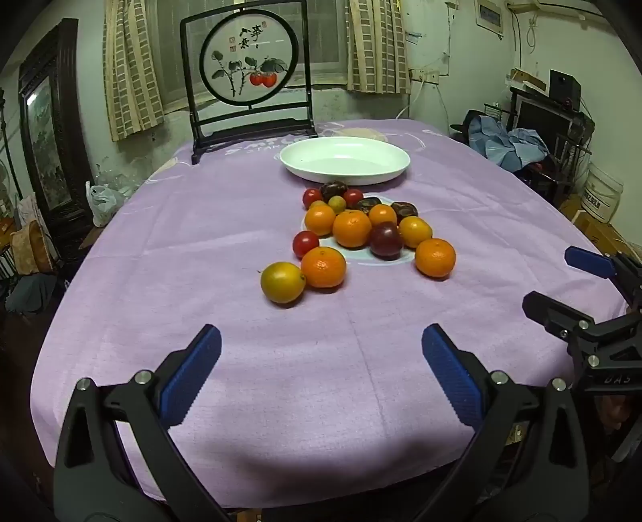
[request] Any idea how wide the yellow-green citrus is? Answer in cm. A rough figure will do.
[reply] 4 centimetres.
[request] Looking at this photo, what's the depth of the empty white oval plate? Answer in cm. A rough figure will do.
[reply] 48 centimetres.
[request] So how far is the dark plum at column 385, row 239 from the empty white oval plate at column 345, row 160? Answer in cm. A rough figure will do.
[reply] 30 centimetres.
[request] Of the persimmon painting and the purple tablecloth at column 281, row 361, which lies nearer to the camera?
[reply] The purple tablecloth.
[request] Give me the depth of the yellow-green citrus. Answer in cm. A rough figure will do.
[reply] 21 centimetres.
